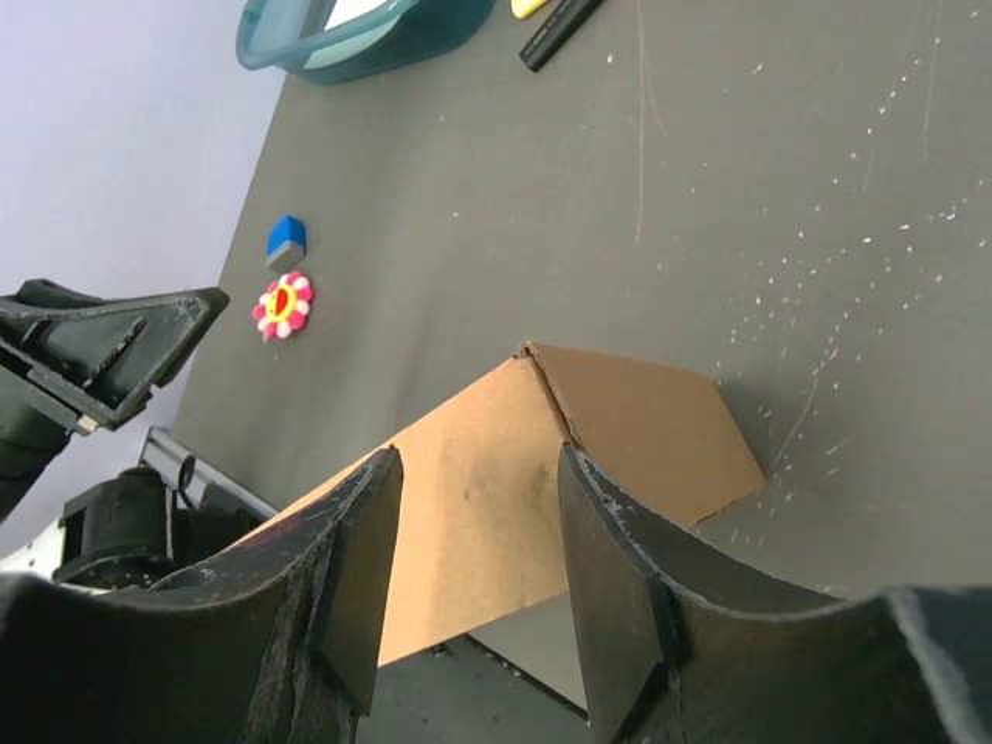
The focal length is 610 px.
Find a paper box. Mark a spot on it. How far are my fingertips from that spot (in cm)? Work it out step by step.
Where the fingertips would meet: pixel (480, 460), depth ≈ 14.9 cm
Paper box: pixel (481, 557), depth ≈ 16.6 cm
Ahead = object depth - fingertip depth = 16.6 - 14.9 = 1.7 cm
Right of the fingertips ≈ 0.0 cm
Down from the fingertips ≈ 2.9 cm
Distance = sqrt(ahead^2 + right^2 + down^2) = sqrt(1.7^2 + 0.0^2 + 2.9^2) = 3.4 cm
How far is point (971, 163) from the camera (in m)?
0.27
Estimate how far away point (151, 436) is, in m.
0.78
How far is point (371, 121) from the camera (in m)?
0.61
